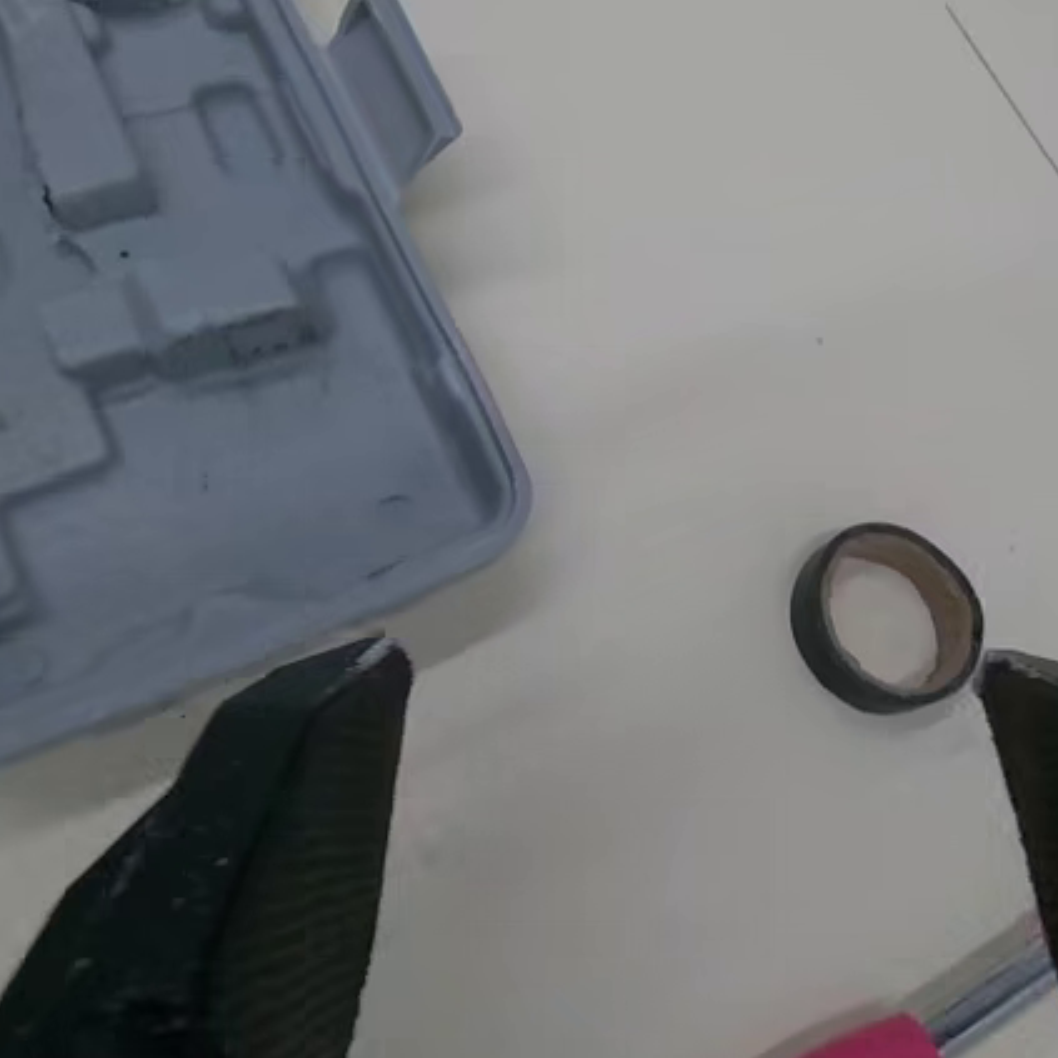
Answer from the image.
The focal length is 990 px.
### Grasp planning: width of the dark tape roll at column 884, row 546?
About 4.4 cm across.

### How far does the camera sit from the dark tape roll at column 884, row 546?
About 23.3 cm from the camera.

